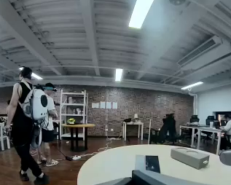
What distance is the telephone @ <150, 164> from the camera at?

0.412 m.

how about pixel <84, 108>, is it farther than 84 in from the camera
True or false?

True.

